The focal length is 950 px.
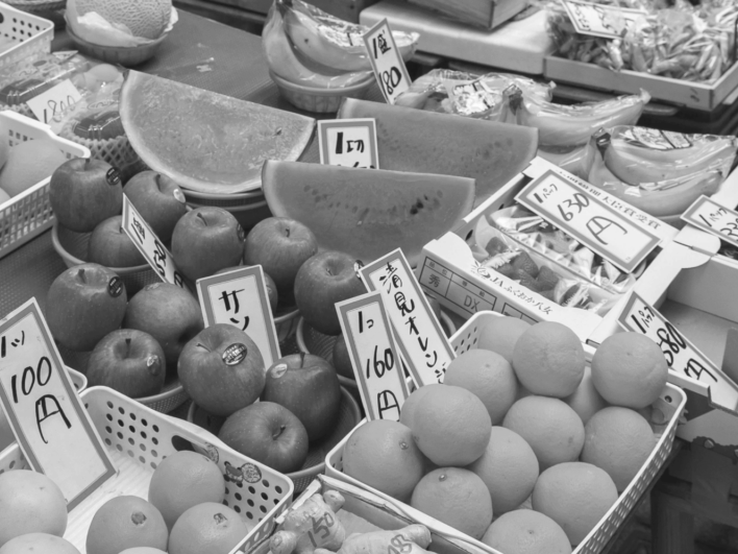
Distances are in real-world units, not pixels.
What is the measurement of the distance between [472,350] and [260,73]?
58.1 inches

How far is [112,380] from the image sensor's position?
1.51m

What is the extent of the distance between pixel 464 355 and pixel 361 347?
0.16 meters

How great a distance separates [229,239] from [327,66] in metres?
0.94

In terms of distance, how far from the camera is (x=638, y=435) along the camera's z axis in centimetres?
140

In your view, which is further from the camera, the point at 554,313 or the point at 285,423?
the point at 554,313

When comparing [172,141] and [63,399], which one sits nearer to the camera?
[63,399]

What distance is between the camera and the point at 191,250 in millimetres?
1715

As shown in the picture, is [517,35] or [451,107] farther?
[517,35]

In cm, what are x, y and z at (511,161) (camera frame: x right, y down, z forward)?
(34, -27, 224)

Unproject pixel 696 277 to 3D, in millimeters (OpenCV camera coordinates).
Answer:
(666, 0, 1913)

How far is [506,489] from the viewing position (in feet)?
4.25

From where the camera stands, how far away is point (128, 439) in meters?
1.48

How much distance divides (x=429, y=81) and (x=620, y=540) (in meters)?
1.25

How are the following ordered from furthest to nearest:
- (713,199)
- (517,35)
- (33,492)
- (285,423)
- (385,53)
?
(517,35), (385,53), (713,199), (285,423), (33,492)

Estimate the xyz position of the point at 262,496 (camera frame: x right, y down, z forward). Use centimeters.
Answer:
(-15, 31, 133)

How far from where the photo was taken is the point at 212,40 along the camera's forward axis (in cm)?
289

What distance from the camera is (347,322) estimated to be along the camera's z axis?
4.70 ft

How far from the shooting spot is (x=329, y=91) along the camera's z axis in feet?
8.04

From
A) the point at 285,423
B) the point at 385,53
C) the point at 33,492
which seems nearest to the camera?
the point at 33,492

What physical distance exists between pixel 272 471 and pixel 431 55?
2.08 meters

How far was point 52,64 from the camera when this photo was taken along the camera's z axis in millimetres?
2413

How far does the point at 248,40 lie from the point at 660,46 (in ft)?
4.08
